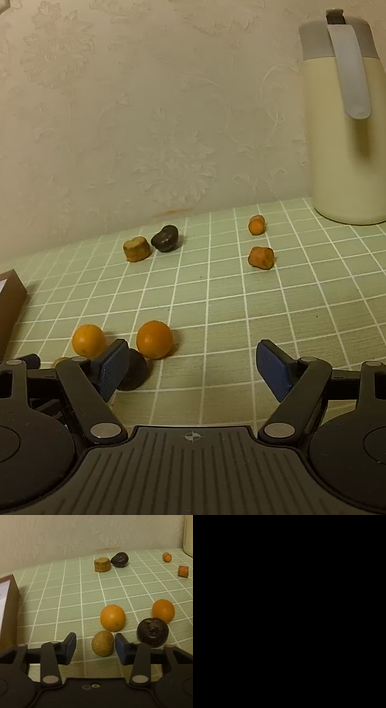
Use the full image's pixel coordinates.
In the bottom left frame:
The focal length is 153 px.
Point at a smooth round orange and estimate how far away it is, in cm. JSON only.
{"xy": [112, 618], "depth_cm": 17.7}
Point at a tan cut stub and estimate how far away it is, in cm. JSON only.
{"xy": [102, 565], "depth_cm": 31.5}
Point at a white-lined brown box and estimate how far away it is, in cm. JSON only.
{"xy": [10, 604], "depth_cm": 21.0}
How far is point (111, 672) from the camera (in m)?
0.146
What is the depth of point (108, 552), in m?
0.434
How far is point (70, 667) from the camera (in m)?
0.155
